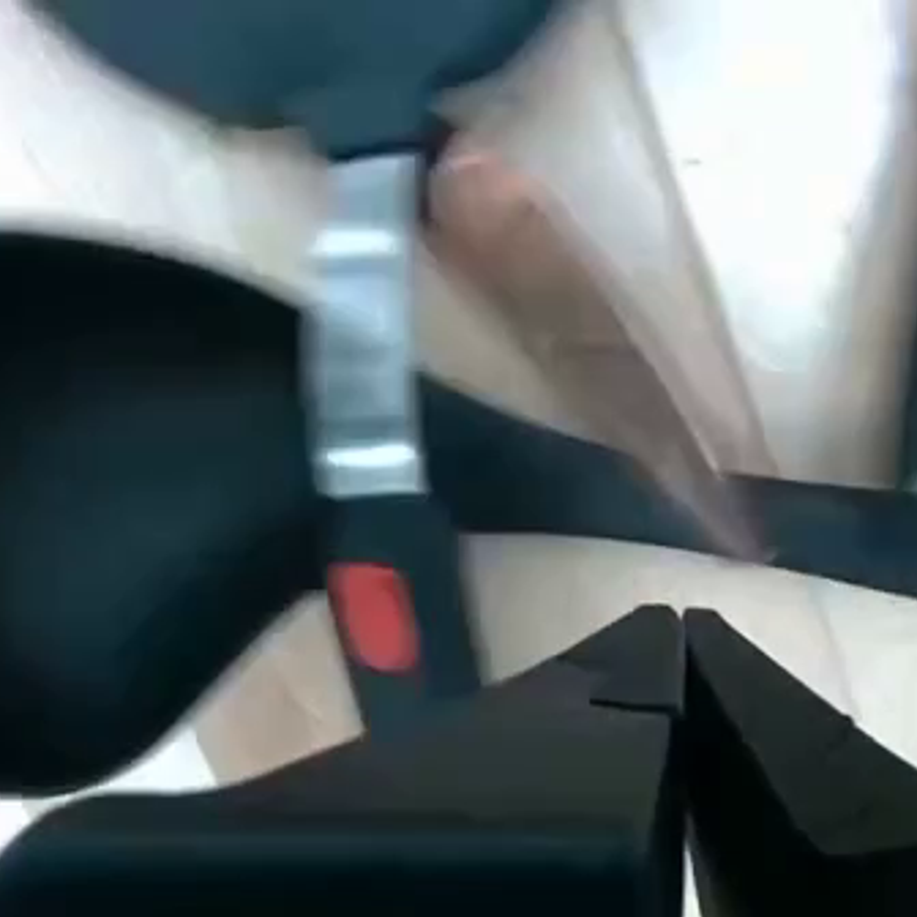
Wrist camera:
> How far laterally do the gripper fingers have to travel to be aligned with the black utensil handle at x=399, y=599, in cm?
left: 4.2cm
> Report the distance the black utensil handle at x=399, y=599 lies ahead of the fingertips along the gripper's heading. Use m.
around 0.037m
